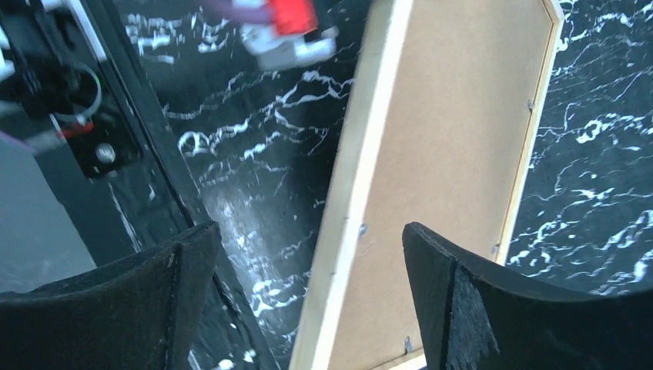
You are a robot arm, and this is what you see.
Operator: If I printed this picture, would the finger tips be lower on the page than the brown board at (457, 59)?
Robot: yes
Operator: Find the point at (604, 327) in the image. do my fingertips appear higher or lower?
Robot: higher
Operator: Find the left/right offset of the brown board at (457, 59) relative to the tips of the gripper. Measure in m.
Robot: 0.119m to the right
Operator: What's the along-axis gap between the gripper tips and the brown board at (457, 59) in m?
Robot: ~0.177m
